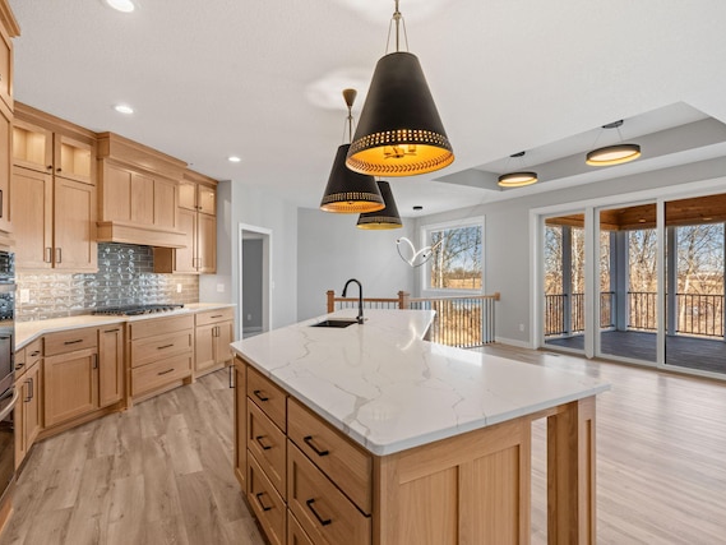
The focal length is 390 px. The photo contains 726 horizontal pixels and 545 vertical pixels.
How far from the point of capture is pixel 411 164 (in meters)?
1.86

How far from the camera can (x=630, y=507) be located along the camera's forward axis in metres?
2.17

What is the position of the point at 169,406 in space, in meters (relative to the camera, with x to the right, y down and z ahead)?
(-1.85, 1.27, 3.69)

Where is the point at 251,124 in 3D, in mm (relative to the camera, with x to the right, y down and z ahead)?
(-944, -1254, 3310)

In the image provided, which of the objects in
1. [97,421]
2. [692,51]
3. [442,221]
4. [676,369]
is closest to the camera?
[692,51]

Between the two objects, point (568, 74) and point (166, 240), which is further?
point (166, 240)

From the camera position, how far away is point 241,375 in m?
2.07

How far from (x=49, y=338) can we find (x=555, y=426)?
3304mm

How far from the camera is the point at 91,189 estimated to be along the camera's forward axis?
351 centimetres

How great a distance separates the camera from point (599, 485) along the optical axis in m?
2.37

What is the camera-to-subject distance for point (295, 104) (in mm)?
2923

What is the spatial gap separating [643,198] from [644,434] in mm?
3254

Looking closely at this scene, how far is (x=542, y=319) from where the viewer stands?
6.28 m

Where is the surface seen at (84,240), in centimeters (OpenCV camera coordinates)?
(-249, -29, 344)

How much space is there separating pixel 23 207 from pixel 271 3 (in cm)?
256

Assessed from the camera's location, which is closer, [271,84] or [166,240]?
[271,84]

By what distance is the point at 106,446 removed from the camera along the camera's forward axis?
9.31 ft

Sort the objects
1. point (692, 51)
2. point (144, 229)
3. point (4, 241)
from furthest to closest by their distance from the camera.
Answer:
point (144, 229) → point (692, 51) → point (4, 241)

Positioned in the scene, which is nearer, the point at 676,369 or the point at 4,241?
the point at 4,241

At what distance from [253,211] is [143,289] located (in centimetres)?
188

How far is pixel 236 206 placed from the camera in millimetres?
5236

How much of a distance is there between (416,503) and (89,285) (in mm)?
3963

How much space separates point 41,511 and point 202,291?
331 centimetres
